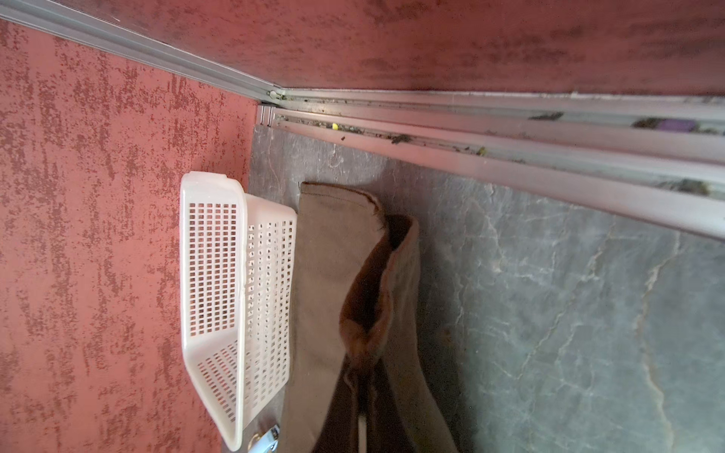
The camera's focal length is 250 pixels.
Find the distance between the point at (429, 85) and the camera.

28.2 cm

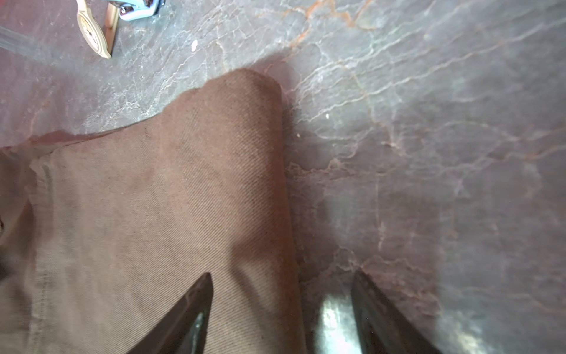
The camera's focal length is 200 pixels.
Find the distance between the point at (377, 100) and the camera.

9.6 cm

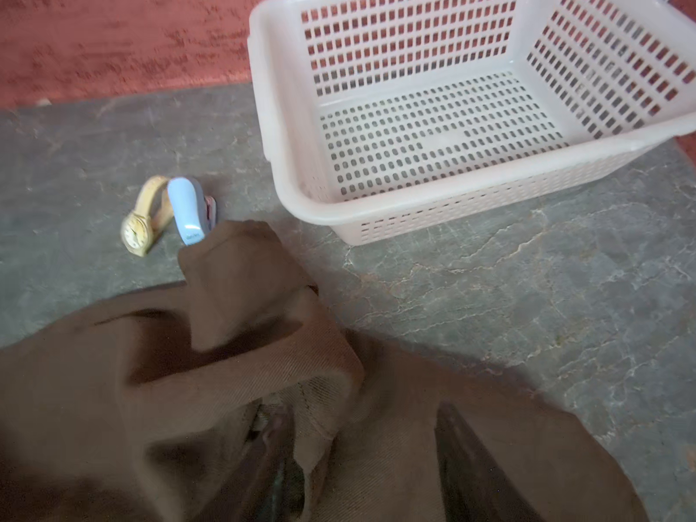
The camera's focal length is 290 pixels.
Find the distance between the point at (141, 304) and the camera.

25.6 cm

